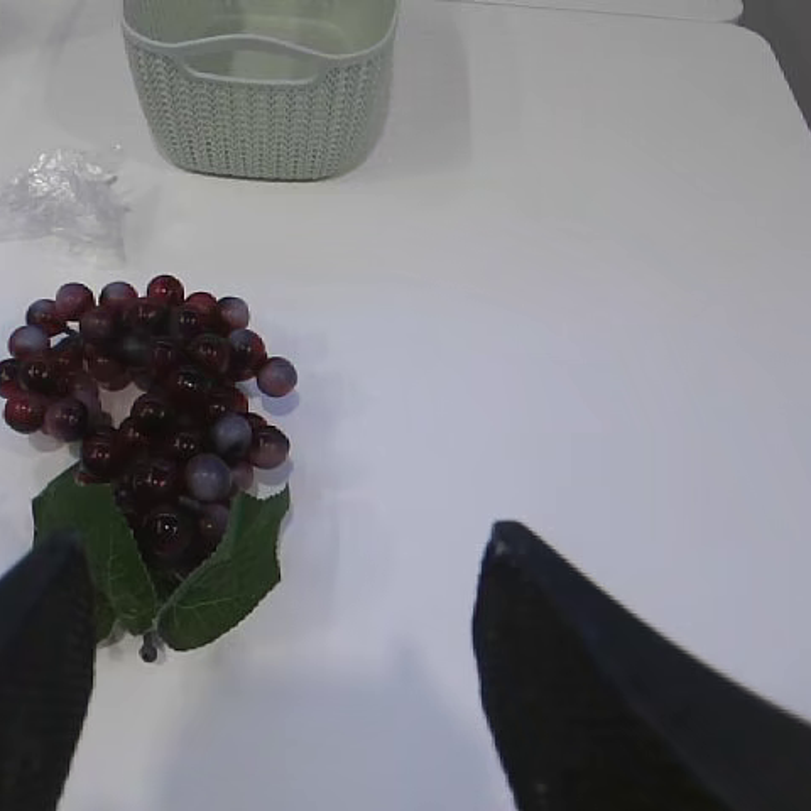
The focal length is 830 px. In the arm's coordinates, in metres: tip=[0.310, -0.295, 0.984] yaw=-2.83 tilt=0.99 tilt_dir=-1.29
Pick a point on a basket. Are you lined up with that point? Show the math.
Basket: at (257, 88)
Spot straight below the gripper: (244, 763)
Gap right in the picture ≈ 0.003 m
Gap up in the picture ≈ 0.330 m
Picture right, in the arm's axes = (cos(yaw), sin(yaw)) = (cos(-2.83), sin(-2.83)) = (-0.952, -0.307)
Picture up, in the arm's axes = (-sin(yaw), cos(yaw)) = (0.307, -0.952)
Move = gap right × picture right + gap up × picture up = 0.003 × (-0.952, -0.307) + 0.330 × (0.307, -0.952) = (0.098, -0.315) m
Goal = tip + move = (0.310, -0.295) + (0.098, -0.315) = (0.408, -0.610) m
Length of the move = √(0.098² + (-0.315)²) = 0.330 m
Lined up (within 0.02 m)? 0.330 ≥ 0.02, so no
